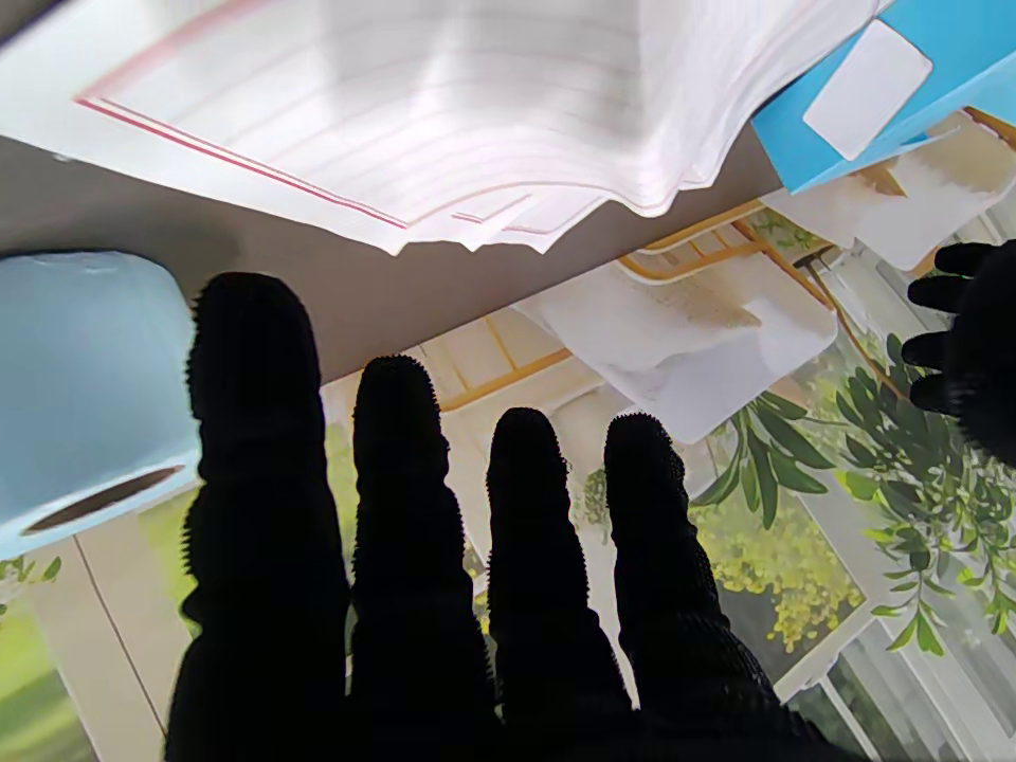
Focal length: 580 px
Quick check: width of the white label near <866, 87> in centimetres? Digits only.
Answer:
4.2
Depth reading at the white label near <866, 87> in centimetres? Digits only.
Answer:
32.3
